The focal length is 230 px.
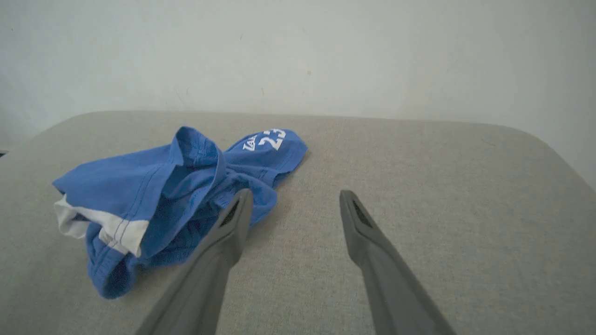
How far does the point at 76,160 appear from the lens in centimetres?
37.7

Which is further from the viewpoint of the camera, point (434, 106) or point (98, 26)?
point (98, 26)

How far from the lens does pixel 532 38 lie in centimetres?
38.8

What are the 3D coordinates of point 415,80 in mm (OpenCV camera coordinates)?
(252, -224, 488)

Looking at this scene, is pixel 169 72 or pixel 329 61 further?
pixel 169 72

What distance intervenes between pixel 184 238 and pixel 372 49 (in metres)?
0.491

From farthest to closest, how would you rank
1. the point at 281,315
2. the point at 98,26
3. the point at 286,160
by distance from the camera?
the point at 98,26, the point at 286,160, the point at 281,315

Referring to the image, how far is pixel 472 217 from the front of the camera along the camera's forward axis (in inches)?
9.39

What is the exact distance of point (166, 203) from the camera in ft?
0.678

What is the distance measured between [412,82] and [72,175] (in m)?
0.579

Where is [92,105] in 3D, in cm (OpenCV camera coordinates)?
(-72.7, -27.7, 78.4)

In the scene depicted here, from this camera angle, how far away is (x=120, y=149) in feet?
1.277

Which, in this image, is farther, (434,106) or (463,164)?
(434,106)

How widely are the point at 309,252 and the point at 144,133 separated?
40.4 centimetres

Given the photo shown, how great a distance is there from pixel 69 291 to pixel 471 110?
2.381 ft

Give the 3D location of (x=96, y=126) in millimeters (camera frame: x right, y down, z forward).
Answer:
(-442, -126, 488)

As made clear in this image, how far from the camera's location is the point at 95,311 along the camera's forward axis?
0.652ft

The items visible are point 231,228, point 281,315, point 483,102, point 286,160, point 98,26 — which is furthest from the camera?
point 98,26

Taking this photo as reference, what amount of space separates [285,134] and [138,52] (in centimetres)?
57.5

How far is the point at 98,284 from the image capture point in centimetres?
18.3

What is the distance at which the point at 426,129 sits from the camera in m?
0.387

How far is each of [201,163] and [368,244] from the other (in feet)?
0.652

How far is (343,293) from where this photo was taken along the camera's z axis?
191 millimetres
